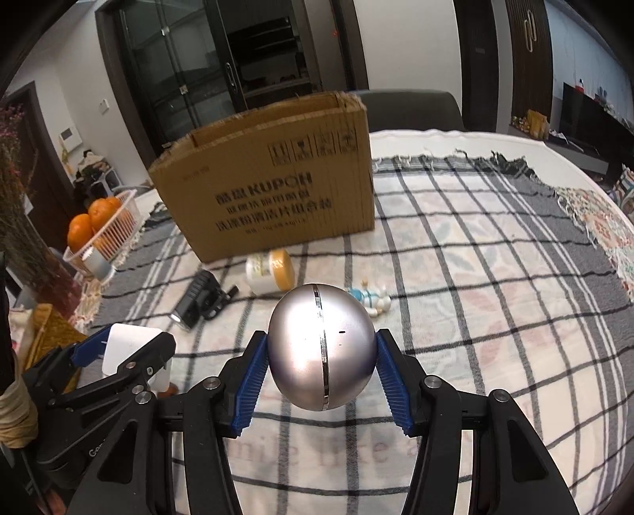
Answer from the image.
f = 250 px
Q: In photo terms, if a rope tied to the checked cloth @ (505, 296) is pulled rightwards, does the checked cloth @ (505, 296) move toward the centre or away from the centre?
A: Away from the centre
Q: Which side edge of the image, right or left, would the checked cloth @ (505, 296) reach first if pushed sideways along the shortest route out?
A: Right
